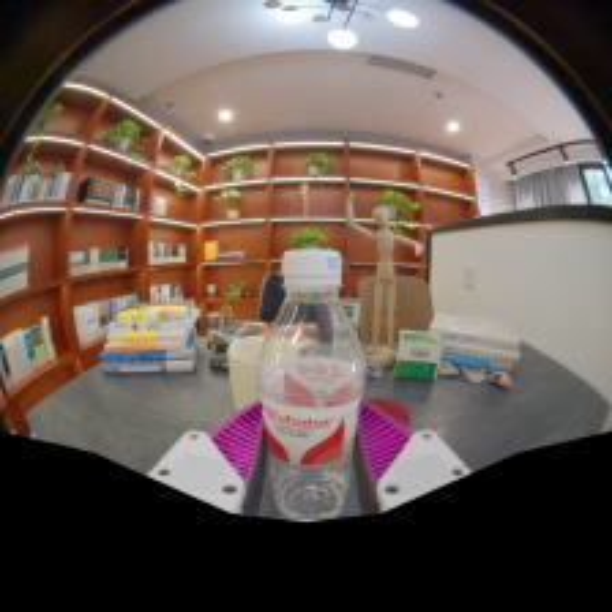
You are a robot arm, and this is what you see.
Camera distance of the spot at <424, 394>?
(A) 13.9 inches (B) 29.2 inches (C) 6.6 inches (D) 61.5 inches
A
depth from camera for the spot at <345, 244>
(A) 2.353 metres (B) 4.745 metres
A
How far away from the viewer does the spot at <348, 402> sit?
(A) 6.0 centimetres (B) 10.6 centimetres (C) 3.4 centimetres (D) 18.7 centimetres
B
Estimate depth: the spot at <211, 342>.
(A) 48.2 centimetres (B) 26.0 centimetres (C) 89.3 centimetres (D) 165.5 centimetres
A
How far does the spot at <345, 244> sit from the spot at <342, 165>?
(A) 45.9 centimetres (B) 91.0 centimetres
B
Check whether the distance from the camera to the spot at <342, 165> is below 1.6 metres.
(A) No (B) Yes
A
